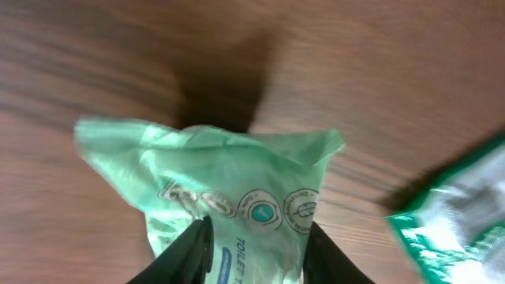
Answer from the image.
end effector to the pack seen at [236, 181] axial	0.8 centimeters.
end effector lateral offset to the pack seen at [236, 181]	Left: 0.5 centimeters.
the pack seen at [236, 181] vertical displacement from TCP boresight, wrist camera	Up: 1.8 centimeters.
